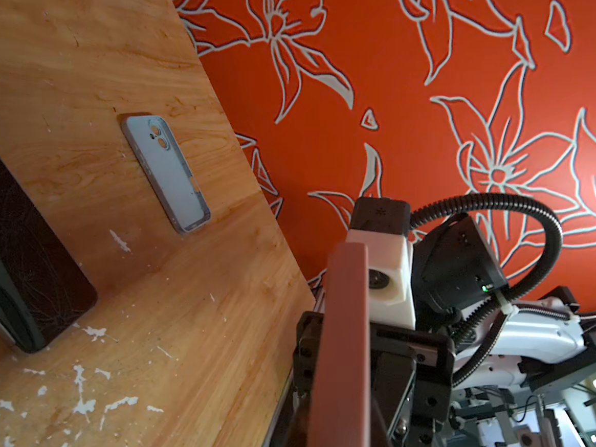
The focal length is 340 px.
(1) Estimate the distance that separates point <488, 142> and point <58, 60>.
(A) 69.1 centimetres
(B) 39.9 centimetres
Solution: A
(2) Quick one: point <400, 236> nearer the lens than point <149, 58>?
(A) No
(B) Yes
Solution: B
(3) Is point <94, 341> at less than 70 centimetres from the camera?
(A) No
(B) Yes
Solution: B
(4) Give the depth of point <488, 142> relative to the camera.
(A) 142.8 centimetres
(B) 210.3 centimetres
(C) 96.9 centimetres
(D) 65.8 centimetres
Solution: D
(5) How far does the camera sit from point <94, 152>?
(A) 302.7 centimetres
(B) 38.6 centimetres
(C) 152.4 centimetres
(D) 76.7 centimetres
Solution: B
